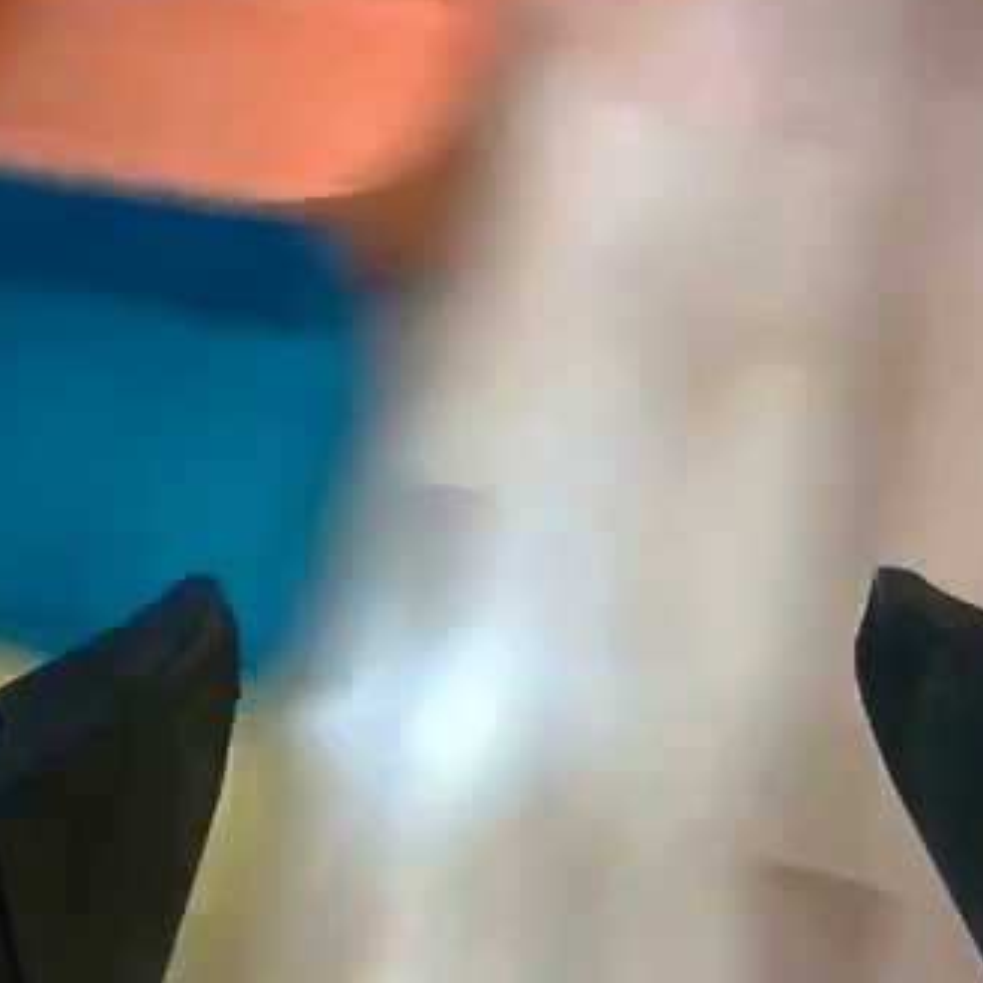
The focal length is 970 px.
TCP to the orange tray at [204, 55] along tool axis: 28.5 centimeters
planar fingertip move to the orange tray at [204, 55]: 10.3 centimeters to the left / 7.3 centimeters up
